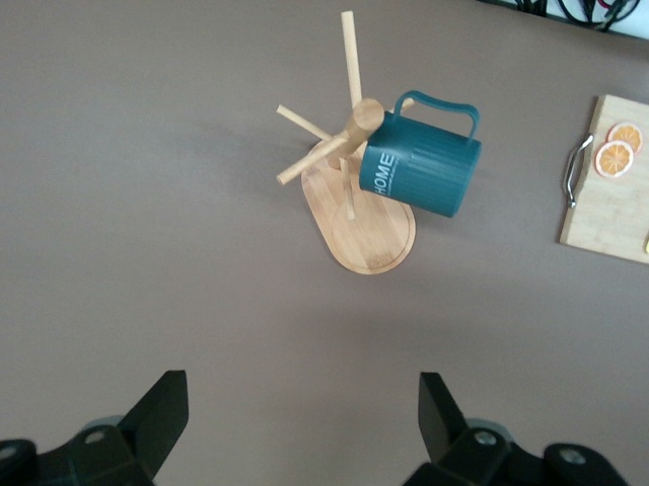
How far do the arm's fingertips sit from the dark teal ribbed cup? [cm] 25.0
